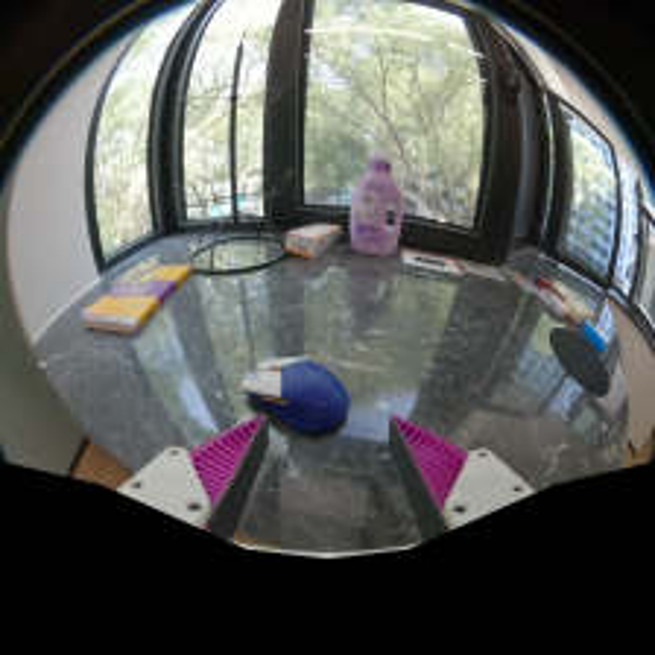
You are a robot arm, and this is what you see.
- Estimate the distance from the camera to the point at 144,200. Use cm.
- Its depth is about 67.4 cm.
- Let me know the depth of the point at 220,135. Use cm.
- Close to 61.8 cm.
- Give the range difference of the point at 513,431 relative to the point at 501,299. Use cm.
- That's about -26.2 cm.
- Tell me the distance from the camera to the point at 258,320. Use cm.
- Maybe 37.1 cm.
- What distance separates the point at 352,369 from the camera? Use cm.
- I'd estimate 29.4 cm.
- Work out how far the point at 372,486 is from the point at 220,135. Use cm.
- Estimated: 97.5 cm.
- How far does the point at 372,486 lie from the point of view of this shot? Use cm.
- It's about 17.9 cm away.
